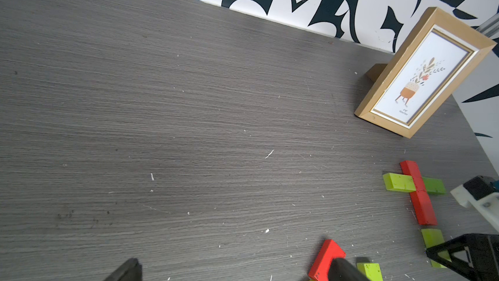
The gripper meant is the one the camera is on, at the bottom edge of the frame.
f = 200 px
Lateral shift needed to align the end effector with the red block at 330,251?
1) left: 143 mm
2) right: 143 mm

2

Estimate the distance from the camera to the red block at 330,251.
1) 819 mm
2) 482 mm
3) 284 mm

3

